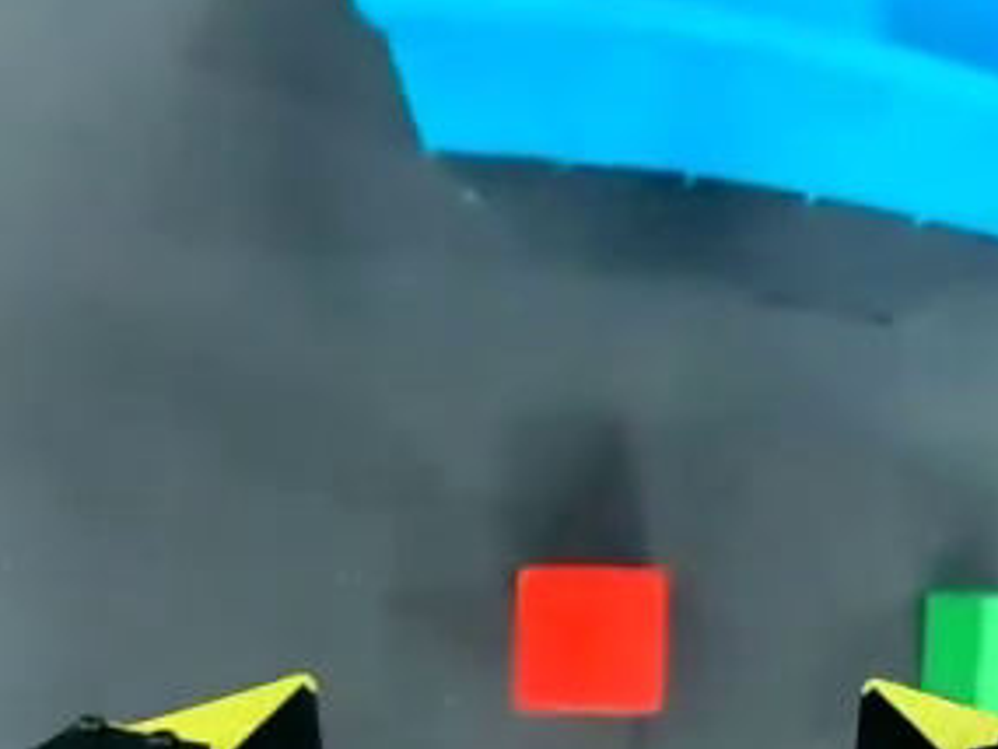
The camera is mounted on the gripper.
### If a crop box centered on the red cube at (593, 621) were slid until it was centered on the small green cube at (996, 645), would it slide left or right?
Right

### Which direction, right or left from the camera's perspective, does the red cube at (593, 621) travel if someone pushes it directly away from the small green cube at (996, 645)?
Left

